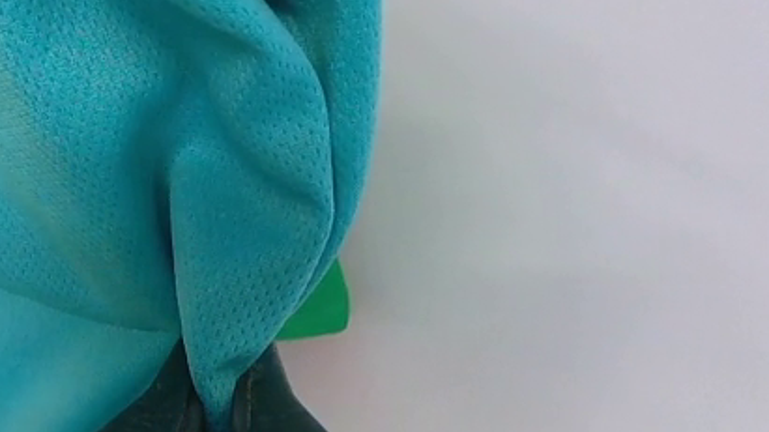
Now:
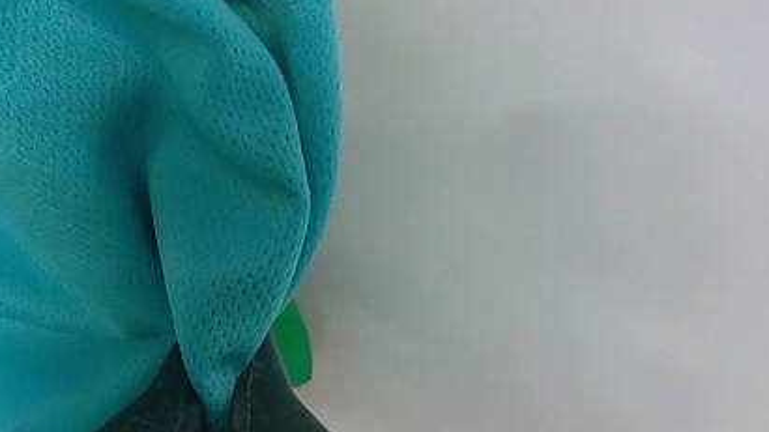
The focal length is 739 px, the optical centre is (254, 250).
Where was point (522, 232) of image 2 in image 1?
[514, 218]
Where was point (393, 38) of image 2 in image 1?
[432, 84]
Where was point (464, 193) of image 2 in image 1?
[474, 192]
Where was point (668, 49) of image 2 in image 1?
[617, 95]
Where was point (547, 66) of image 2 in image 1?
[538, 105]
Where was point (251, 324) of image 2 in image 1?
moved
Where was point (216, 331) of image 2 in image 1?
moved
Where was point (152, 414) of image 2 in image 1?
on the gripper
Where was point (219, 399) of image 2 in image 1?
on the gripper
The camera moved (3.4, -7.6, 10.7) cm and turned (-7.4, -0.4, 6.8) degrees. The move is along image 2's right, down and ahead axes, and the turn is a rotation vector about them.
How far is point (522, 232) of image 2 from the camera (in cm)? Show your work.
Same point in image 1: (514, 218)
Lens distortion: small
With the camera's turn undone = (514, 218) rotated by (7.4, 0.4, -6.8) degrees = (513, 90)
Parallax in y = 90 - 232 = -142 px
Pixels from centre = 90 - 250 = -160 px
Depth = (focal length * move down - pixels from centre * move ahead) / parallax = (739 * (-7.6) - (-160) * 10.7) / (-142) = (-5616.4 - (-1712)) / (-142) = -3904.4 / (-142) = 27.5 cm
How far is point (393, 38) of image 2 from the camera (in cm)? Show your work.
Same point in image 1: (432, 84)
Lens distortion: small
With the camera's turn undone = (432, 84) rotated by (7.4, 0.4, -6.8) degrees = (417, -41)
Parallax in y = -41 - 38 = -79 px
Pixels from centre = -41 - 250 = -291 px
Depth = (focal length * move down - pixels from centre * move ahead) / parallax = (739 * (-7.6) - (-291) * 10.7) / (-79) = (-5616.4 - (-3113.7)) / (-79) = -2502.7 / (-79) = 31.7 cm
